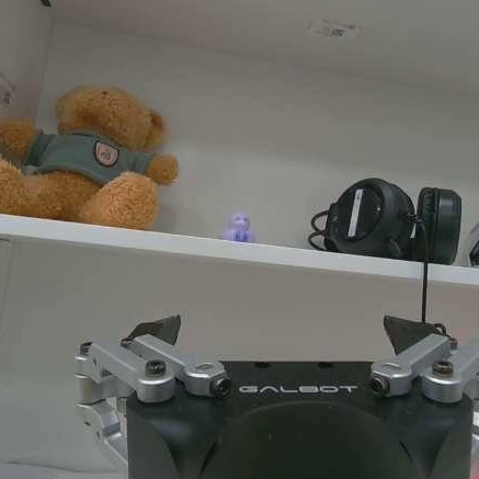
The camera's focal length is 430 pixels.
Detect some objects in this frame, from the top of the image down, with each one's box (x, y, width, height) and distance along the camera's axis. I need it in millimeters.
1. black headphones: [308, 178, 153, 86], 489 mm
2. small purple figurine: [220, 212, 35, 31], 513 mm

